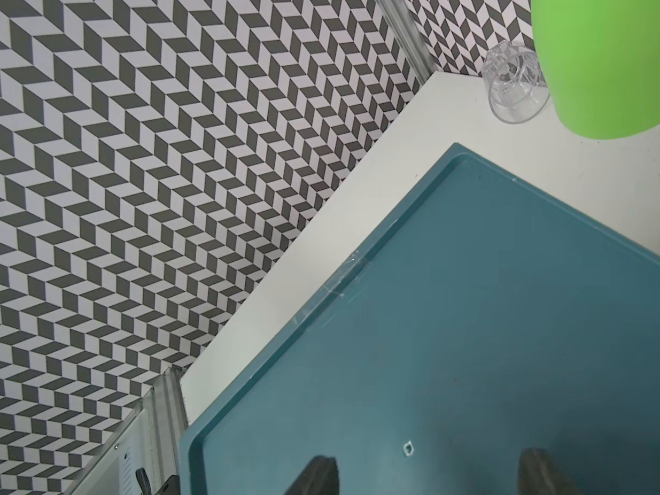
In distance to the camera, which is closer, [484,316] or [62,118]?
[484,316]

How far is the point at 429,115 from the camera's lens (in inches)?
24.41

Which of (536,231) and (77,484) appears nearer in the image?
(536,231)

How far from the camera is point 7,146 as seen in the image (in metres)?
0.568

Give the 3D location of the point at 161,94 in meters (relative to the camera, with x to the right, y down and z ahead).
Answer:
(-0.254, -0.220, 0.616)

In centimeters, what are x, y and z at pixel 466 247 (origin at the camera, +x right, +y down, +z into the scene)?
(5.9, 0.0, 14.6)

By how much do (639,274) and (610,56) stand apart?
0.116 meters

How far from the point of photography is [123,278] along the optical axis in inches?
27.31

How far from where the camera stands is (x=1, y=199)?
587 mm

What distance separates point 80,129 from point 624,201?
0.716 m

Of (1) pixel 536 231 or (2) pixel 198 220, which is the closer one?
(1) pixel 536 231

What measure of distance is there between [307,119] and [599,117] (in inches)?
23.77

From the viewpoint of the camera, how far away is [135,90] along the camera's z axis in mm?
601

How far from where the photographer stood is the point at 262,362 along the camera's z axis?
19.5cm

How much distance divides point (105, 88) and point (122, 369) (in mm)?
469

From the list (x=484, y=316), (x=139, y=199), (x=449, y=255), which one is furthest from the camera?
(x=139, y=199)

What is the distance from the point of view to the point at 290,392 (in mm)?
177

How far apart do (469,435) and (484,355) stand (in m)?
0.025

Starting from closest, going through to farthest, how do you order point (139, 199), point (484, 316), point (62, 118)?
point (484, 316)
point (62, 118)
point (139, 199)

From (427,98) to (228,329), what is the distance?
551 mm

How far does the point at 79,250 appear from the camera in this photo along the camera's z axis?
0.649 metres

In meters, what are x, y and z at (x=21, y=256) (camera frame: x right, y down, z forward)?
(-0.447, 0.014, 0.621)

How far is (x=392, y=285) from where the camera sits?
0.162m
